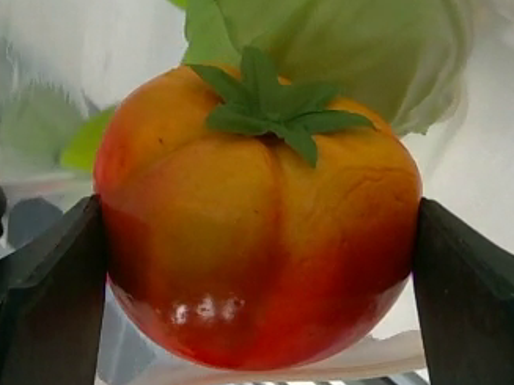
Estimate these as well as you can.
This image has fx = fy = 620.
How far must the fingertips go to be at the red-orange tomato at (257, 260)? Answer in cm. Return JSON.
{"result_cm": 3.1}
